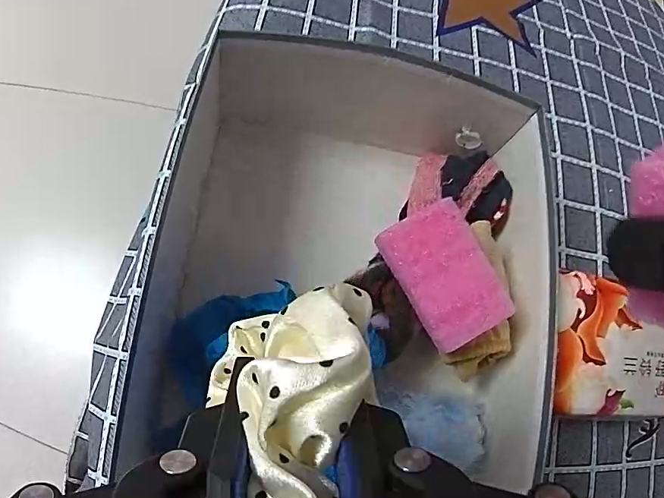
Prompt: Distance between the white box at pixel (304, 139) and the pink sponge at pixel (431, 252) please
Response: 5.7 inches.

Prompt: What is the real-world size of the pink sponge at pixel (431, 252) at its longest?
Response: 2.7 inches.

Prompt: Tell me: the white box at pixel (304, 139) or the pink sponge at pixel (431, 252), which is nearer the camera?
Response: The pink sponge.

